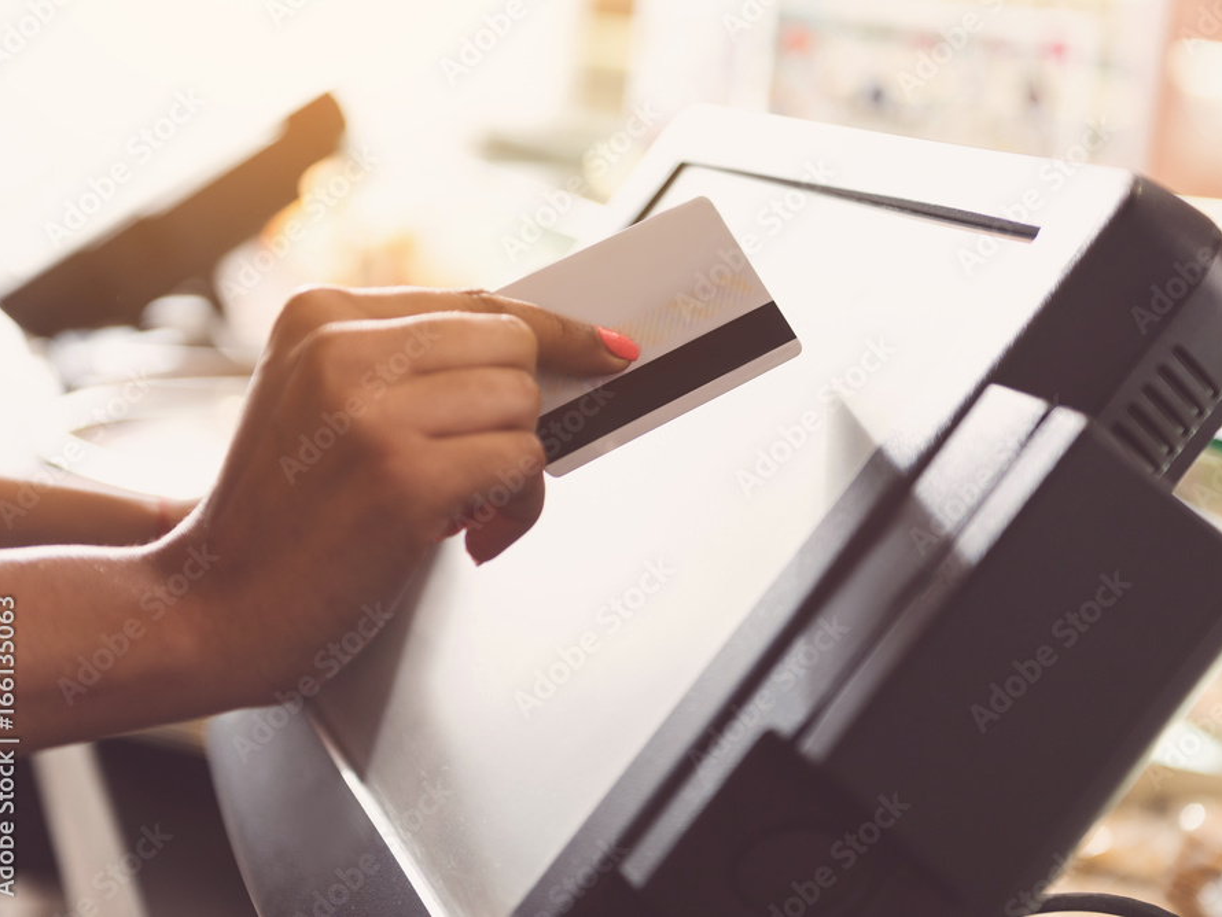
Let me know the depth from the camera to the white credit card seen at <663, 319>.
17.7 inches
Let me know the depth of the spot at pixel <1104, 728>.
14.3 inches
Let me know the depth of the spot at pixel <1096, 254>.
16.0 inches
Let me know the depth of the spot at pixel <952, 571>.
14.3 inches
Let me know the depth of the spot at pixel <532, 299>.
18.0 inches
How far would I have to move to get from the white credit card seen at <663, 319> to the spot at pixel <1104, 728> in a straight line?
6.8 inches
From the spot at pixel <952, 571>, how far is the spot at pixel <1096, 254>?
4.0 inches
